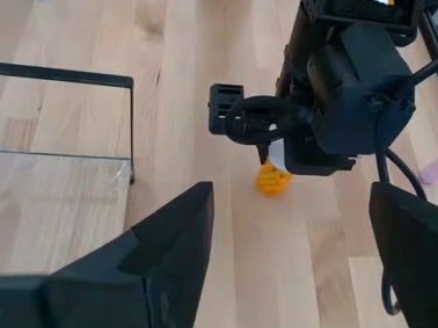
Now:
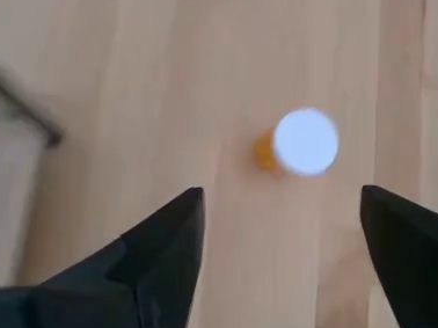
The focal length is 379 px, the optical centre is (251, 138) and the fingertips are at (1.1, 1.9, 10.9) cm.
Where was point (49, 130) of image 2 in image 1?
[132, 171]
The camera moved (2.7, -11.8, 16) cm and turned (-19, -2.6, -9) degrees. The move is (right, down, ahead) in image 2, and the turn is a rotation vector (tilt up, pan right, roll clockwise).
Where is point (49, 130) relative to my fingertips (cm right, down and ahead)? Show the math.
Match in image 1: (132, 171)
Lens distortion: small
Without the rotation = (132, 171) rotated by (19, 2.6, 9) degrees = (153, 26)
Disparity in x = 153 - 49 = 104 px
Pixels from centre = 153 - 251 = -98 px
Depth = (focal length · move right - pixels from centre · move ahead) / disparity = (379 · 2.7 - (-98) · 16) / 104 = (1023.3 - (-1568)) / 104 = 2591.3 / 104 = 24.9 cm
Right of the camera = (x - centre x) · depth / focal length = (49 - 251) · 24.9 / 379 = -13.3 cm
Down from the camera = (y - centre y) · depth / focal length = (130 - 138) · 24.9 / 379 = -0.5 cm
From the fingertips = (right, down, depth) - fingertips = (-13.3, -0.5, 24.9) - (1.1, 1.9, 10.9) = (-14.4, -2.4, 14.0) cm
If I closed now, would that point be between the fingertips? no
